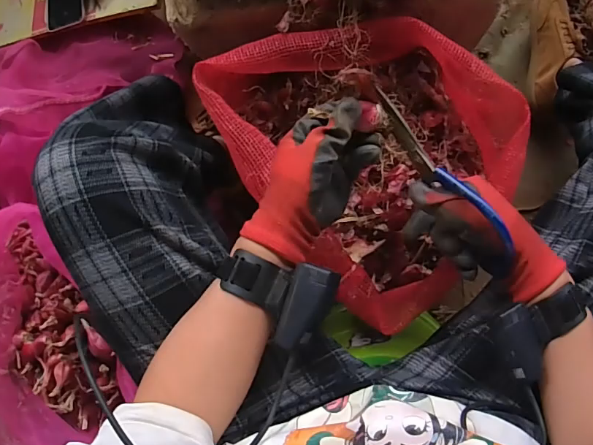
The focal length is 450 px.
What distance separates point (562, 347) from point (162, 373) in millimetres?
335

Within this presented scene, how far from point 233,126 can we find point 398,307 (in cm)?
25.8

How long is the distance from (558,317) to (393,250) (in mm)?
228

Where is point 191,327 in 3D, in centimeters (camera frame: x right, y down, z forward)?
(-8.2, 8.4, 34.4)

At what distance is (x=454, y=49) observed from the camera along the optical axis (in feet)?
1.335

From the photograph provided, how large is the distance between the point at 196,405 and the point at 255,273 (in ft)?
0.374

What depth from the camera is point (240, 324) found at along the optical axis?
340 mm

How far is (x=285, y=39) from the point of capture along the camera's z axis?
461 mm

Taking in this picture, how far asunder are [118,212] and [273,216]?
13.0cm

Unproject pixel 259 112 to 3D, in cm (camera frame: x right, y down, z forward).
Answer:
(-4.7, -14.1, 56.6)

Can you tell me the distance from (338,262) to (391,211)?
8.6cm

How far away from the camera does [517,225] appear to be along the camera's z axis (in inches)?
13.71

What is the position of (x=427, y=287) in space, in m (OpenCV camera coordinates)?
(0.141, 0.068, 0.462)

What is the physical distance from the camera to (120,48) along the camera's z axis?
676mm

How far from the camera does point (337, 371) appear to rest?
426mm

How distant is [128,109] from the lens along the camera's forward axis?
519 millimetres

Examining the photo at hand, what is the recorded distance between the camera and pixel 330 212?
1.316 ft

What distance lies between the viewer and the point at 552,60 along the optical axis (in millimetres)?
643
